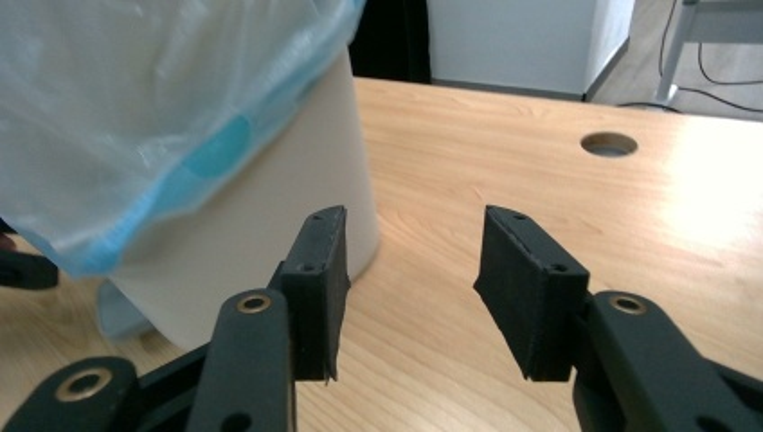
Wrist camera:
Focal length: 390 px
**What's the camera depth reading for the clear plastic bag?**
The camera is 15 centimetres from the clear plastic bag.

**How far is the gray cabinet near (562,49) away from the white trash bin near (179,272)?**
~182 centimetres

